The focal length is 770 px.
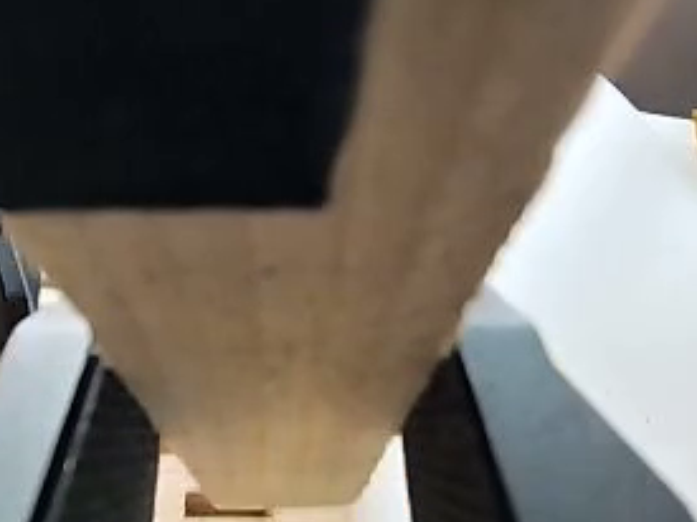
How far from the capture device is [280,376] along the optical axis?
0.229 ft

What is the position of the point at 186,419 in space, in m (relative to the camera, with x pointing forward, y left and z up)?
(0.079, 0.017, -0.016)

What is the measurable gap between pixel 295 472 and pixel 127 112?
0.066m

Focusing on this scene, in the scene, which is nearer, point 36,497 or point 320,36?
point 320,36

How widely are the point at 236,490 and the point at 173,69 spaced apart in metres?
0.077

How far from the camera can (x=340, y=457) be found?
0.305ft

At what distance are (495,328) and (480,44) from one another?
1.68 inches

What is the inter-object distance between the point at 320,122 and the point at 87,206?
17 mm

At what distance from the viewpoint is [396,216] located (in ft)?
0.171

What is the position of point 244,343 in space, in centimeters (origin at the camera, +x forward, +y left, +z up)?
(6.5, 0.9, -0.7)

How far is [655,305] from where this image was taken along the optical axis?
502 millimetres

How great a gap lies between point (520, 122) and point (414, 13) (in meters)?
0.011

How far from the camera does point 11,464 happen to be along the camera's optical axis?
0.062 m

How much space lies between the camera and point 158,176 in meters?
0.047

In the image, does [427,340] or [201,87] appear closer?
[201,87]

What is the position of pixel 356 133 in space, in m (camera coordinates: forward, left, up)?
(0.045, 0.000, 0.007)

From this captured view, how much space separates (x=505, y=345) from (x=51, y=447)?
42 millimetres

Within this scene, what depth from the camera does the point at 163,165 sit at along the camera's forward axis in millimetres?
46

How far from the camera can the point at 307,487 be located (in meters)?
0.104

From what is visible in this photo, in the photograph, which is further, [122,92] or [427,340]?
[427,340]

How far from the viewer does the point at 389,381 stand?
2.85 inches
